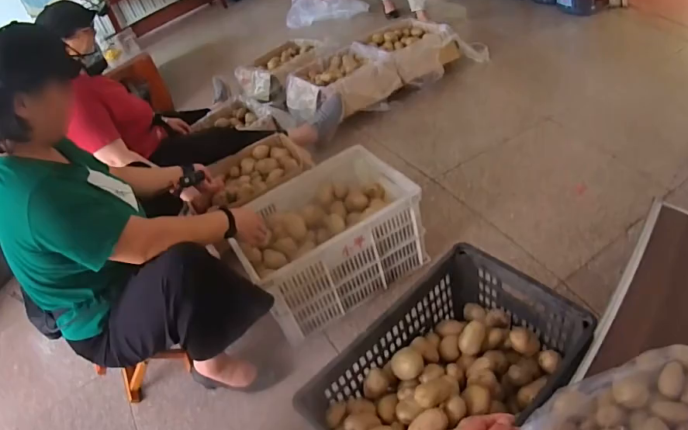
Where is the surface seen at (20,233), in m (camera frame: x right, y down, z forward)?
(-0.627, 0.011, 0.779)

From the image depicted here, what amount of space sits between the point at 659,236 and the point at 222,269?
0.943 m

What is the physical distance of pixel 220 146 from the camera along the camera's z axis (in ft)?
5.561

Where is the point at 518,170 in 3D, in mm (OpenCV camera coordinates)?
(622, -175, 1629)

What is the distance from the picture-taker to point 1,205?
30.40 inches

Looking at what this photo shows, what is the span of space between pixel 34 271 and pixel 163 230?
29.8cm

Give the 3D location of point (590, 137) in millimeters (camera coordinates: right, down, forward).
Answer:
(1004, -351, 1754)

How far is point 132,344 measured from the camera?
0.967 metres

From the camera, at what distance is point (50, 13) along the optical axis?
1.290 metres

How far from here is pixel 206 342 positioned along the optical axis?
1.007m

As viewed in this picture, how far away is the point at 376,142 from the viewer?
6.511 feet

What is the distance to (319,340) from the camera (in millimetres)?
1206

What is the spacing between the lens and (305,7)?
3.723m

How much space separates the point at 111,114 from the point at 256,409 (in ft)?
3.420

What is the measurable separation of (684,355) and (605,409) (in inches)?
6.83

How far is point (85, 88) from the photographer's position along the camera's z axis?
1.329m
